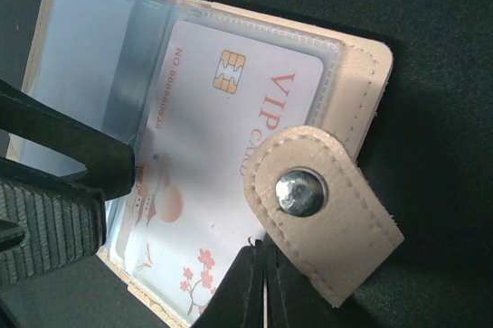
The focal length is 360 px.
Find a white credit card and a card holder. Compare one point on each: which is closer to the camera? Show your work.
White credit card: pixel (232, 89), depth ≈ 10.3 cm
Card holder: pixel (102, 53), depth ≈ 13.4 cm
Compare the depths: 10.3 < 13.4
Closer to the camera: white credit card
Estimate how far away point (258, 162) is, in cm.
7.1
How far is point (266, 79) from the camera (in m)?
0.097
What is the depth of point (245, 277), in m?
0.073
